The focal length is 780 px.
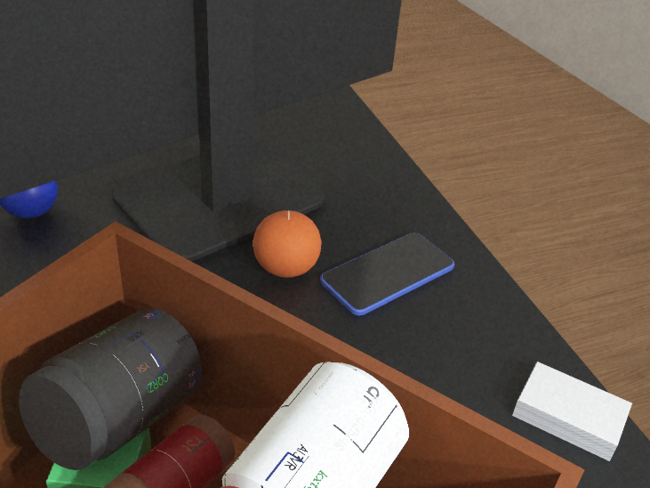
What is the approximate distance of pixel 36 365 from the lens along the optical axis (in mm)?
609

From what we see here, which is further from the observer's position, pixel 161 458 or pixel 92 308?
pixel 92 308

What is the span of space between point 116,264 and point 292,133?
488mm

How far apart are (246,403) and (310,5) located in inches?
18.24

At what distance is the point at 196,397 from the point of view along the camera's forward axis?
2.259 ft

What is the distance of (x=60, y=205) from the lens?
922mm

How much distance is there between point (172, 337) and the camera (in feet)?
1.968

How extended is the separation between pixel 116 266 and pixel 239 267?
229mm

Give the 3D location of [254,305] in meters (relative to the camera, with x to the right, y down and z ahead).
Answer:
(-0.052, 0.046, 0.572)

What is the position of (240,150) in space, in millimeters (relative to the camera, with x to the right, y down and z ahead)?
(-97, -108, 889)

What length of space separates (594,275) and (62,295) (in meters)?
1.938

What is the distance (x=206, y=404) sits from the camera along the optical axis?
68.5 cm

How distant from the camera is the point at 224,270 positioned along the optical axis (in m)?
0.853

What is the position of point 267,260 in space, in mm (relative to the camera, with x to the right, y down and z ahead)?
(-61, 17, 816)

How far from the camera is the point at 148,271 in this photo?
627mm

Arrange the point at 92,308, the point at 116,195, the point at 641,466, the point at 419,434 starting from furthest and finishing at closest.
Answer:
the point at 116,195
the point at 641,466
the point at 92,308
the point at 419,434

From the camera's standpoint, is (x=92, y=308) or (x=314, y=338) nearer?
(x=314, y=338)

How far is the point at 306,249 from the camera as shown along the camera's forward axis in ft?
2.666

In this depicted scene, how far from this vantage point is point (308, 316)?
2.647 ft

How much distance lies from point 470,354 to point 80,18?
49.3 cm

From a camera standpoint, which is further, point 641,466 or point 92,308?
point 641,466

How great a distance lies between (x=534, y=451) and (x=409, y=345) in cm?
30.2

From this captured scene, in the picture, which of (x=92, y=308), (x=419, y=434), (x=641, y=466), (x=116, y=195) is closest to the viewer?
(x=419, y=434)
